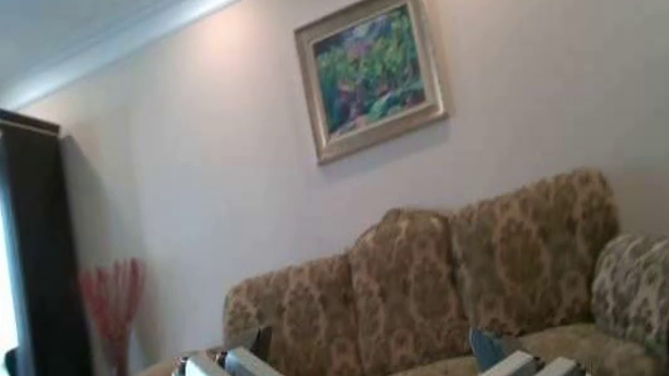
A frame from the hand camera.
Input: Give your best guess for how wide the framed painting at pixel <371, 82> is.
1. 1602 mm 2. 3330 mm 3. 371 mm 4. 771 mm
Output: 4
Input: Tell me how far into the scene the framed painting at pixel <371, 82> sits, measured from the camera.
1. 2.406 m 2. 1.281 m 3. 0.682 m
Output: 1
